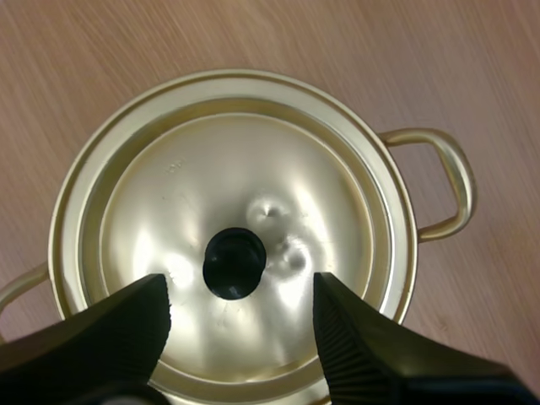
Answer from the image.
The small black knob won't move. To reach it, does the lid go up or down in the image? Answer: Down
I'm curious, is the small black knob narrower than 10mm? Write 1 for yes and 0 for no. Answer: 0
